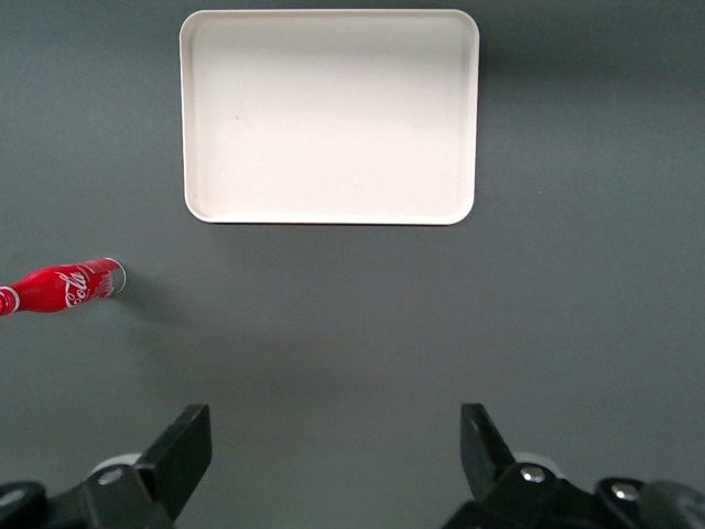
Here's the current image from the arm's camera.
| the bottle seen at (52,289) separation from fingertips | 39.2 cm |
